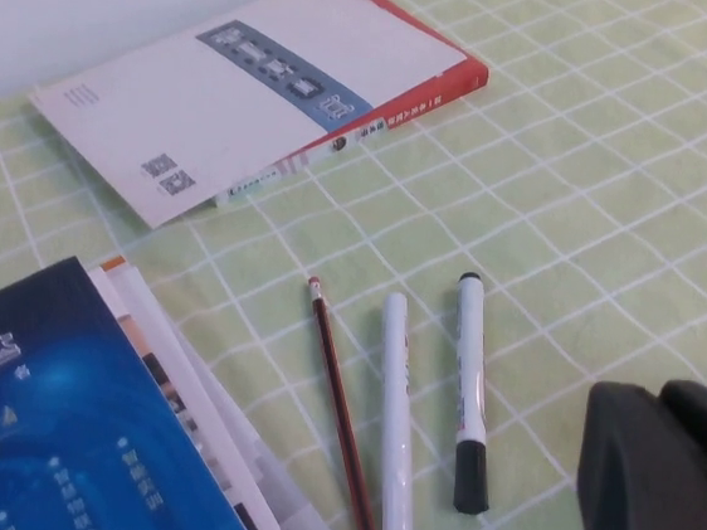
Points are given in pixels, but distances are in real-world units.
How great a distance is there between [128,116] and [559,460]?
1.326 ft

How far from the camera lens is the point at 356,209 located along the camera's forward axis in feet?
1.70

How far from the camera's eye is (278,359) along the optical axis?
430 mm

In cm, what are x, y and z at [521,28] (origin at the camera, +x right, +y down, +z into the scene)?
(14.5, -20.5, 66.8)

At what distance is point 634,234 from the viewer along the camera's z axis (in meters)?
0.48

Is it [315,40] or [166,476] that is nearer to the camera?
[166,476]

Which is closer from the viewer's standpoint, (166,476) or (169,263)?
(166,476)

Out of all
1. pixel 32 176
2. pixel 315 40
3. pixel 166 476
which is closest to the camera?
pixel 166 476

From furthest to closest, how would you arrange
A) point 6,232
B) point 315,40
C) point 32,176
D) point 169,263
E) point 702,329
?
point 315,40 > point 32,176 > point 6,232 > point 169,263 > point 702,329

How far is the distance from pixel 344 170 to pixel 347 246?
0.08 metres

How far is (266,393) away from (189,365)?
1.75 inches

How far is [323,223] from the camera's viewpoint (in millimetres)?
509

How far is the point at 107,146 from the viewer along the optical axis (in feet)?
1.84

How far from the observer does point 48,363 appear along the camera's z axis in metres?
0.39

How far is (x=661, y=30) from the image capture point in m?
0.65

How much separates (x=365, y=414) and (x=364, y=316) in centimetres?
6.8

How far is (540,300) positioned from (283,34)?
13.48 inches

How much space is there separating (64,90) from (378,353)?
366 millimetres

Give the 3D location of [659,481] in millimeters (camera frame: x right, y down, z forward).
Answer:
(33, 23, 81)

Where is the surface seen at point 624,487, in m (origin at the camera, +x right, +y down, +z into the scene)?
(0.032, 0.026, 0.089)

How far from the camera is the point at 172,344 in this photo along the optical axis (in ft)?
1.35

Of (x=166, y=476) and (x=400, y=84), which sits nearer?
(x=166, y=476)

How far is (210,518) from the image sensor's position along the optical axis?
0.32 metres
